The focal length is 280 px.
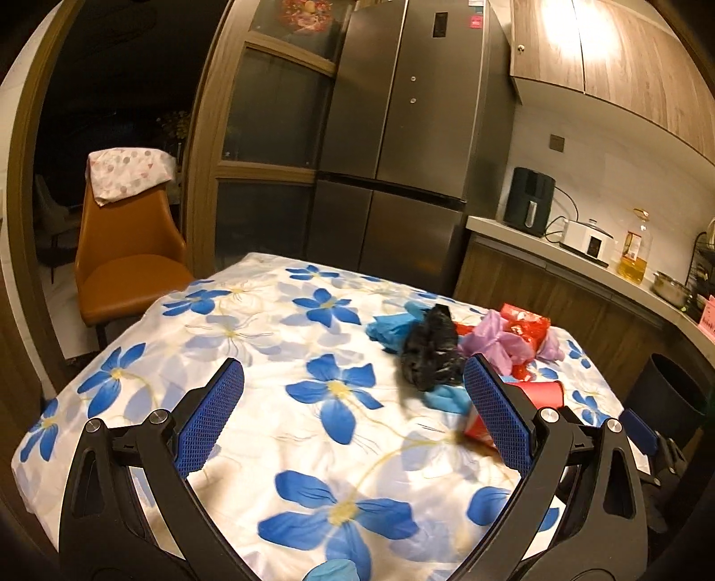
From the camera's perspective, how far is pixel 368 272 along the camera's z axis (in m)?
1.122

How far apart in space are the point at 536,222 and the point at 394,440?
1184 mm

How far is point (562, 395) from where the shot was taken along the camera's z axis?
174 millimetres

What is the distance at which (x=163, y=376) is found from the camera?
18.8 centimetres

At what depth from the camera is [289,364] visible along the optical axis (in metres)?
0.255

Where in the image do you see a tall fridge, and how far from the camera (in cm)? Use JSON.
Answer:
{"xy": [411, 148], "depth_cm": 88.2}

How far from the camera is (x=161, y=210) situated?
2.855ft

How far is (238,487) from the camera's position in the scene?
126mm

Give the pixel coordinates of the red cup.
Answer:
(535, 396)

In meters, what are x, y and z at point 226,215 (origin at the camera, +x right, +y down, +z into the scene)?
(-0.533, -0.288, 1.024)

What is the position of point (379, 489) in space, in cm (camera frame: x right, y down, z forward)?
(1.7, 14.2, 14.9)

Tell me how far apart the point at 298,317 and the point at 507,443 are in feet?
1.001

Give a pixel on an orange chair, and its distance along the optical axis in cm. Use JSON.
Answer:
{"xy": [124, 258], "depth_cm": 80.7}

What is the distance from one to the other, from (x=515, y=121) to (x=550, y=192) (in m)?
0.496

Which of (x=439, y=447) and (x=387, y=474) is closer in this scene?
(x=387, y=474)

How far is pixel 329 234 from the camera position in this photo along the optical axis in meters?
1.232

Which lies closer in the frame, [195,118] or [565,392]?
[565,392]

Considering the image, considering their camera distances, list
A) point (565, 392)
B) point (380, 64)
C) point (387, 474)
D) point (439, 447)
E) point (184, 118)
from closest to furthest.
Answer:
point (387, 474) < point (439, 447) < point (565, 392) < point (380, 64) < point (184, 118)

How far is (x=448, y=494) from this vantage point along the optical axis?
5.83 inches

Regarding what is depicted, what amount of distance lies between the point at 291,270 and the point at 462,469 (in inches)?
16.75

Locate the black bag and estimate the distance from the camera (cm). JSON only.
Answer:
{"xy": [429, 353], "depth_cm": 24.3}
